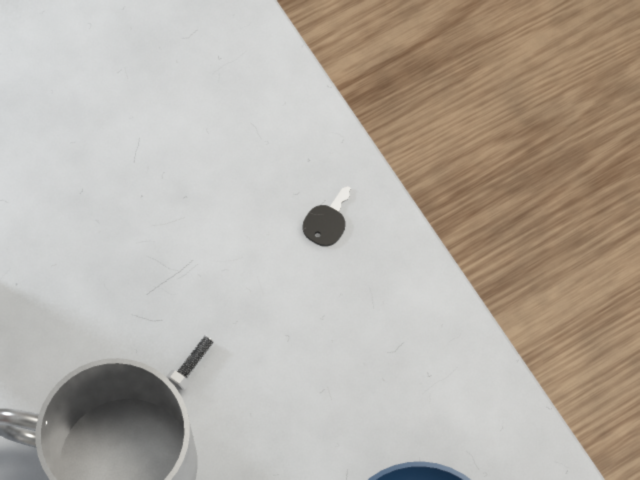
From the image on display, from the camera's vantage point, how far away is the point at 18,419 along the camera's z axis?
0.898 m

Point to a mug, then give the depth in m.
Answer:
(109, 425), 0.967 m

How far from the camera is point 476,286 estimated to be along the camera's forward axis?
5.558 feet

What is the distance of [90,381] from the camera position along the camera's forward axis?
923 mm

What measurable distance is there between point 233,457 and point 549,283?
79.6 cm

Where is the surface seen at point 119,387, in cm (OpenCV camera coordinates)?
(-12.1, 8.9, 94.8)

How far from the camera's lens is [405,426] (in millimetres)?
974

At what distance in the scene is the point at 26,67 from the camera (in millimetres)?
1060

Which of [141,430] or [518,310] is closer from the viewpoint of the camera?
[141,430]

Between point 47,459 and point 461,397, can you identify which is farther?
point 461,397

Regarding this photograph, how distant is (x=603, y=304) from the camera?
168.9cm

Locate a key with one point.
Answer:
(326,221)

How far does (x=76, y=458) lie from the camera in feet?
3.146

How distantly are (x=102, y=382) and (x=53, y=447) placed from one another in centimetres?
4.8

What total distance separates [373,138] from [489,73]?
15.7 cm

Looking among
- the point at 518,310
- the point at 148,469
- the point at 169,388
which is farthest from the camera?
the point at 518,310

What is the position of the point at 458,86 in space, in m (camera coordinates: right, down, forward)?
(0.157, -0.175, 1.781)

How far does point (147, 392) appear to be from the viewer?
951 millimetres

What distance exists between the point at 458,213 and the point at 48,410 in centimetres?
89.2
